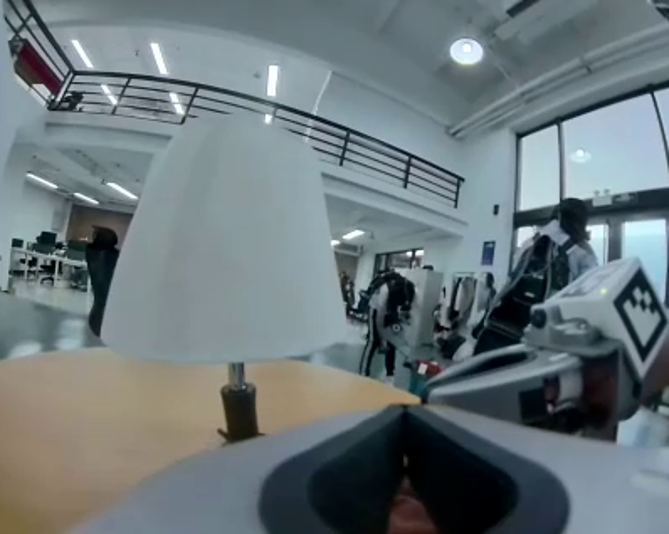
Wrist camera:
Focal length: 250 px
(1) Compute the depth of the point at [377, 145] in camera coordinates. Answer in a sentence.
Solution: The point at [377, 145] appears at a camera distance of 13.2 ft.
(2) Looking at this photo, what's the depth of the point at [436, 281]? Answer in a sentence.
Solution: Seen from the camera, the point at [436, 281] lies at a depth of 14.6 ft.
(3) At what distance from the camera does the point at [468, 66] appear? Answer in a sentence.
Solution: Along the camera's viewing axis, the point at [468, 66] is 10.9 ft out.
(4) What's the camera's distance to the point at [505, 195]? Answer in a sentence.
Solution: The point at [505, 195] has a depth from the camera of 11.1 ft.
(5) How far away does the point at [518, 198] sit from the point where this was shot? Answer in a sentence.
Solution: As far as I can tell, the point at [518, 198] is 11.0 ft from the camera.
